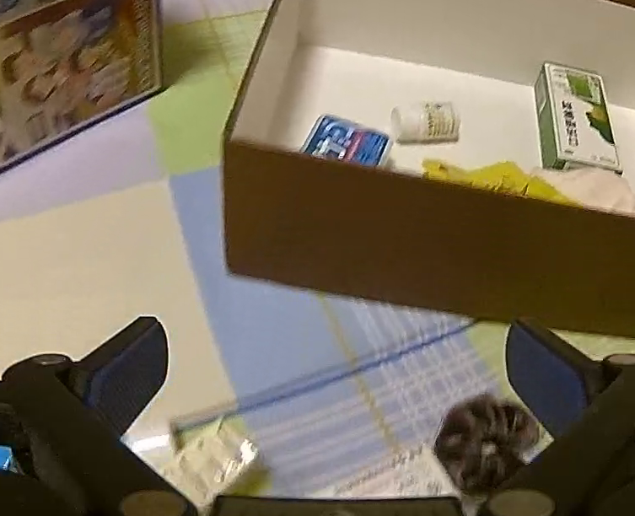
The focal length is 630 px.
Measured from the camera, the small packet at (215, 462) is 28.5cm away.
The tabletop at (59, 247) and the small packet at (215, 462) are 18.7cm apart.
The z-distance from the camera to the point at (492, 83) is 52.2cm.
